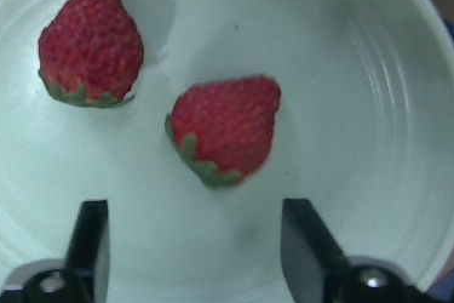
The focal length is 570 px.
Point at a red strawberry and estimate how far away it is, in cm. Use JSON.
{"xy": [91, 47], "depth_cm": 15.7}
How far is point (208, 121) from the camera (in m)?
0.170
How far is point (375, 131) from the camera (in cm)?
17.2
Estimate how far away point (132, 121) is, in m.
0.191
